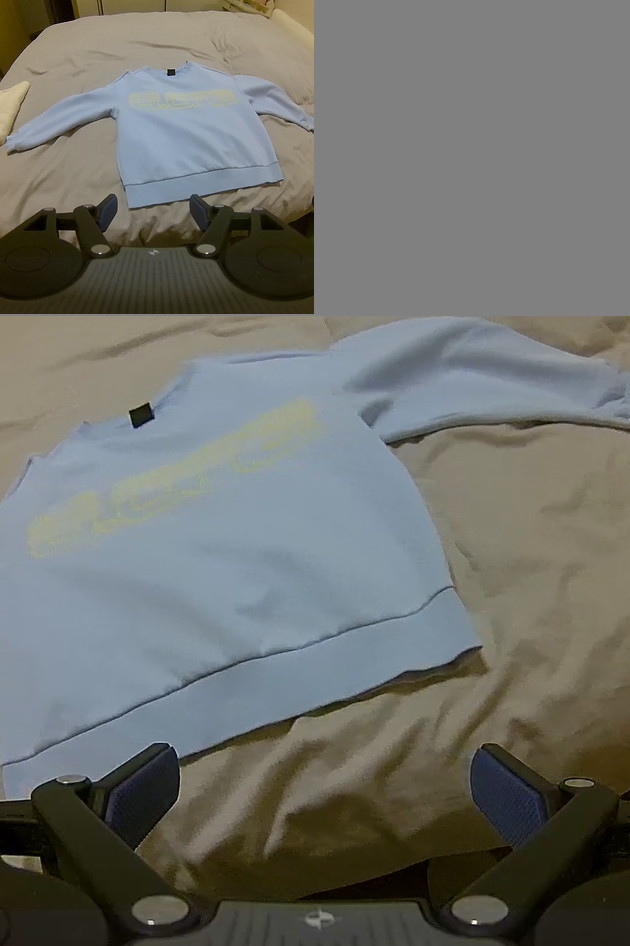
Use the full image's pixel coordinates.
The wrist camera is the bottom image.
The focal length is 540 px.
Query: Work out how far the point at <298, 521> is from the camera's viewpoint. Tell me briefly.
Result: The range from the camera to the point at <298, 521> is 45.8 cm.
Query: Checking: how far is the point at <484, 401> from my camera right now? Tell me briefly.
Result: The distance between the lens and the point at <484, 401> is 47.7 cm.
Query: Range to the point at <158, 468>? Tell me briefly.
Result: Relative to the camera, the point at <158, 468> sits at a depth of 54.8 cm.
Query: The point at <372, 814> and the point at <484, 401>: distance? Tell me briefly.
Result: A string stretched from the point at <372, 814> to the point at <484, 401> would measure 40.0 cm.
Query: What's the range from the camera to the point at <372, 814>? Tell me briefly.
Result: In camera coordinates, the point at <372, 814> has a depth of 36.5 cm.
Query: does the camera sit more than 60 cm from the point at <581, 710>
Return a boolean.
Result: False
